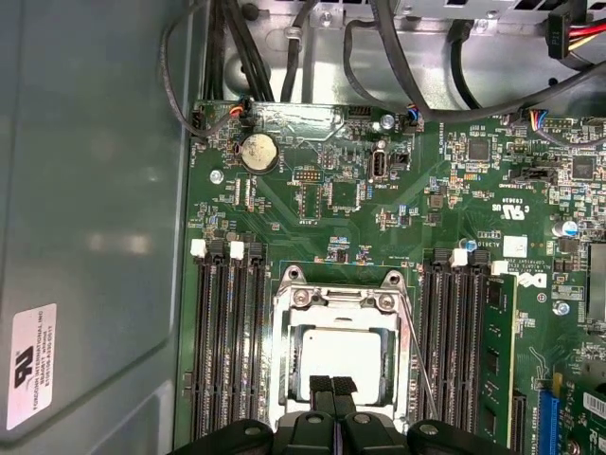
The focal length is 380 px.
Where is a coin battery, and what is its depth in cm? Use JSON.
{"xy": [258, 153], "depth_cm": 20.6}
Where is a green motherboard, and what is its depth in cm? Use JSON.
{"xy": [313, 204], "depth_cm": 21.1}
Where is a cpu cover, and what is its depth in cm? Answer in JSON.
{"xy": [340, 301], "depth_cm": 20.3}
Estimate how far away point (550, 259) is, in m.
0.206
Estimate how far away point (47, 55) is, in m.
0.102
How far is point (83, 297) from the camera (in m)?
0.124
